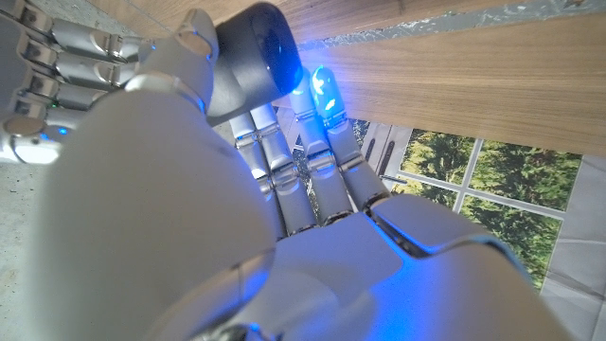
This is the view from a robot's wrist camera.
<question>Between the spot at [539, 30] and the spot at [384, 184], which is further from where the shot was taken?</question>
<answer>the spot at [384, 184]</answer>
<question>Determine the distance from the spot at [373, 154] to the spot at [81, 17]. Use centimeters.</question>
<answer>~84.9 centimetres</answer>
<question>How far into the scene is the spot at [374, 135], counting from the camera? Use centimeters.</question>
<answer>~49.9 centimetres</answer>
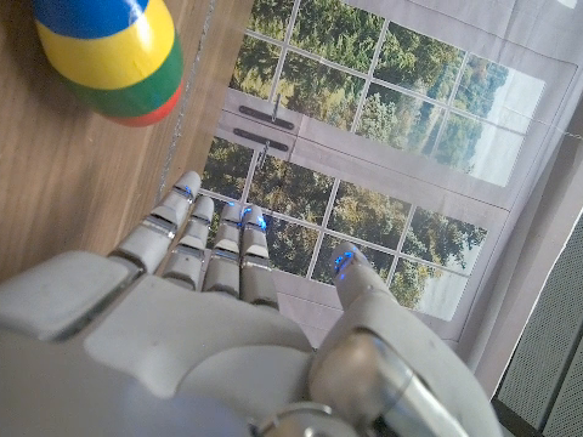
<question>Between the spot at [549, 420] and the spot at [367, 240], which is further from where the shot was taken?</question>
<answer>the spot at [549, 420]</answer>
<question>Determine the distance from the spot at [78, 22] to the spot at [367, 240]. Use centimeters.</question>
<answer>~63.2 centimetres</answer>
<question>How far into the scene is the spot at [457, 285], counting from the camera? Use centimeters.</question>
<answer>~71.0 centimetres</answer>
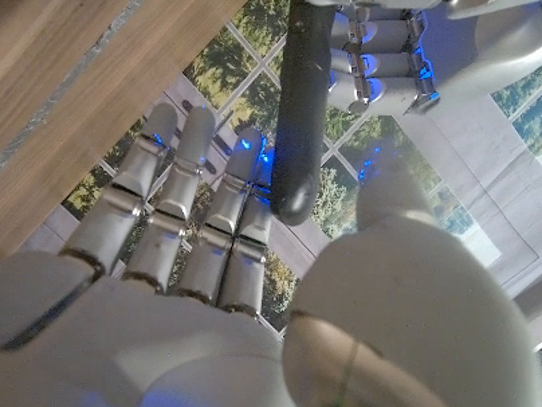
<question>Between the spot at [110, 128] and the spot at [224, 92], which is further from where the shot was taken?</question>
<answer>the spot at [224, 92]</answer>
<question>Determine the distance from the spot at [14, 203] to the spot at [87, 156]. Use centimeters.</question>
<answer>~12.8 centimetres</answer>
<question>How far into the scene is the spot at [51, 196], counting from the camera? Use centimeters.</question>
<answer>~46.6 centimetres</answer>
